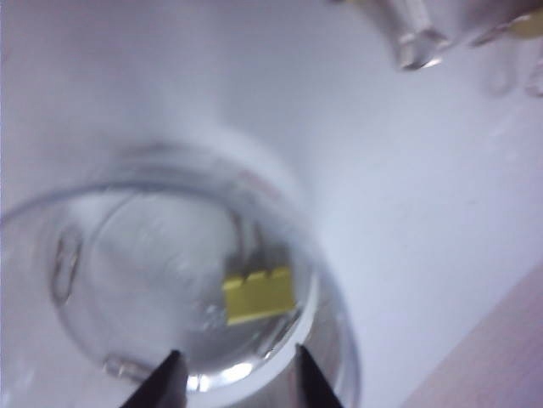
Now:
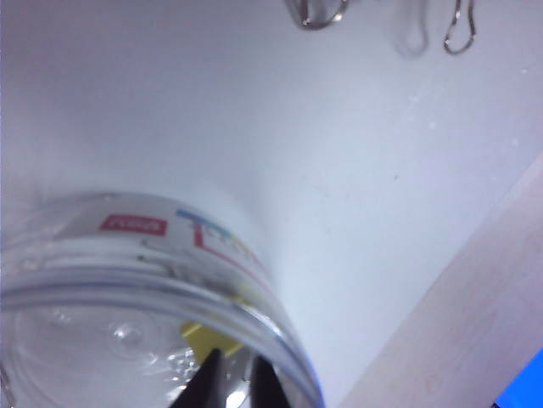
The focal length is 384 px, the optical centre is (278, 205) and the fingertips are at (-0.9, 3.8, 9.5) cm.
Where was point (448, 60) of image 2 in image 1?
[531, 102]
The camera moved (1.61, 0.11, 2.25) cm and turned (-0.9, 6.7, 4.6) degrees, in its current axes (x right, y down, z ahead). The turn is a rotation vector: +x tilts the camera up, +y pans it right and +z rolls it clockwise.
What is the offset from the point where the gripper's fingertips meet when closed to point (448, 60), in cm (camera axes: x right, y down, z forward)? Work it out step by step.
In image 1: (531, 102)
Lens distortion: small
Corrected for the turn = (531, 102) rotated by (0.9, -6.7, -4.6) degrees = (463, 85)
Shift in y = 85 - 60 = 25 px
Pixels from centre = 85 - 205 = -120 px
Depth = (focal length × move down - pixels from centre × move ahead) / shift = (384 × 0.11 - (-120) × 2.25) / 25 = (42.24 - (-270)) / 25 = 312.24 / 25 = 12.5 cm
Right of the camera = (x - centre x) × depth / focal length = (448 - 278) × 12.5 / 384 = 5.5 cm
Down from the camera = (y - centre y) × depth / focal length = (60 - 205) × 12.5 / 384 = -4.7 cm
Offset = (right, down, depth) - fingertips = (5.5, -4.7, 12.5) - (-0.9, 3.8, 9.5) = (6.4, -8.5, 3.0) cm
Between the fingers? no
